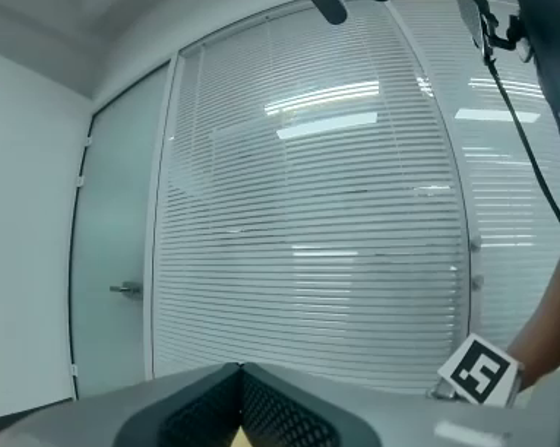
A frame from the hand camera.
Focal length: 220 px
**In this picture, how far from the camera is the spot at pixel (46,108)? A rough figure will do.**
Around 36 inches

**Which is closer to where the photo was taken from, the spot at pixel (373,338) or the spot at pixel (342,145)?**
The spot at pixel (373,338)

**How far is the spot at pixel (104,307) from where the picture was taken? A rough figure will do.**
Around 34 inches

